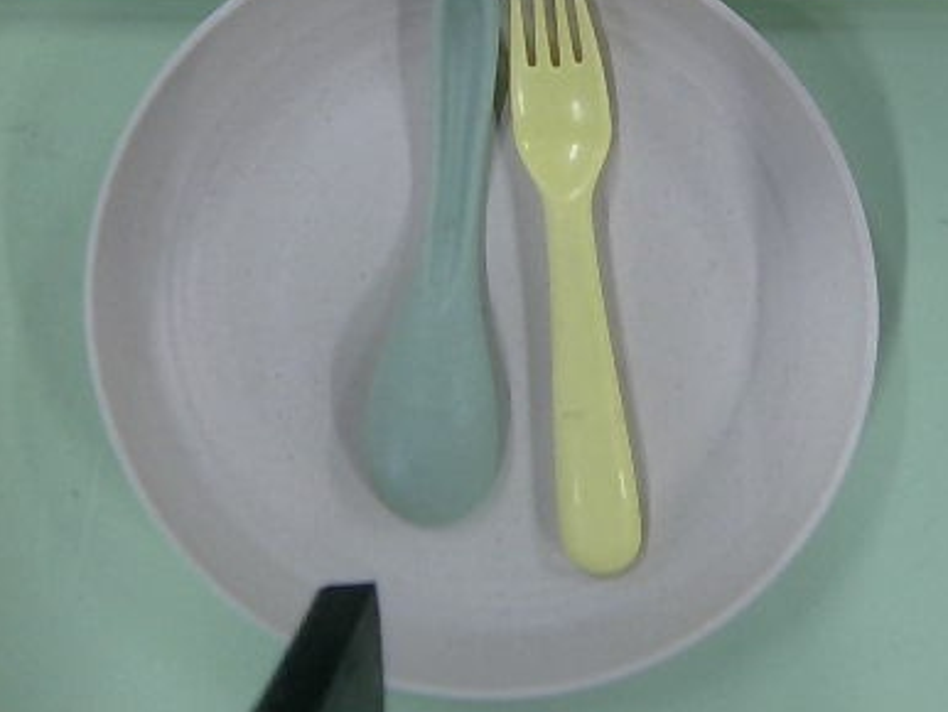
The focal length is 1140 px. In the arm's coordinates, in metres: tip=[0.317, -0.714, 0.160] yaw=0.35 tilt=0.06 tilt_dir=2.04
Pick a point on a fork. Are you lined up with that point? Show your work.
Fork: at (563, 123)
Where the gripper would land: (665, 398)
Error right in the image: about -0.025 m
Error up in the image: about 0.076 m
Image right, in the arm's axes = (cos(yaw), sin(yaw)) = (cos(0.35), sin(0.35)) = (0.939, 0.343)
Image up, in the arm's axes = (-sin(yaw), cos(yaw)) = (-0.343, 0.939)
Move = error right * image right + error up * image up = -0.025 * (0.939, 0.343) + 0.076 * (-0.343, 0.939) = (-0.050, 0.063) m
Goal = tip + move = (0.317, -0.714) + (-0.050, 0.063) = (0.267, -0.651) m
Distance to move = sqrt((-0.050)^2 + 0.063^2) = 0.080 m
Lined up (within 0.02 m)? 0.080 >= 0.02, so no
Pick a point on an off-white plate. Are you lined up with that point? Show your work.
Off-white plate: at (268, 180)
Where the gripper would land: (665, 398)
Error right in the image: about -0.105 m
Error up in the image: about 0.063 m
Image right, in the arm's axes = (cos(yaw), sin(yaw)) = (cos(0.35), sin(0.35)) = (0.939, 0.343)
Image up, in the arm's axes = (-sin(yaw), cos(yaw)) = (-0.343, 0.939)
Move = error right * image right + error up * image up = -0.105 * (0.939, 0.343) + 0.063 * (-0.343, 0.939) = (-0.120, 0.023) m
Goal = tip + move = (0.317, -0.714) + (-0.120, 0.023) = (0.197, -0.691) m
Distance to move = sqrt((-0.120)^2 + 0.023^2) = 0.122 m
Lined up (within 0.02 m)? 0.122 >= 0.02, so no
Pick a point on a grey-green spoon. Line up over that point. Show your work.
Grey-green spoon: at (431, 423)
Where the gripper would land: (665, 398)
Error right in the image: about -0.063 m
Error up in the image: about -0.005 m
Image right, in the arm's axes = (cos(yaw), sin(yaw)) = (cos(0.35), sin(0.35)) = (0.939, 0.343)
Image up, in the arm's axes = (-sin(yaw), cos(yaw)) = (-0.343, 0.939)
Move = error right * image right + error up * image up = -0.063 * (0.939, 0.343) + (-0.005) * (-0.343, 0.939) = (-0.057, -0.026) m
Goal = tip + move = (0.317, -0.714) + (-0.057, -0.026) = (0.260, -0.740) m
Distance to move = sqrt((-0.057)^2 + (-0.026)^2) = 0.063 m
Already lined up (within 0.02 m)? 0.063 >= 0.02, so no
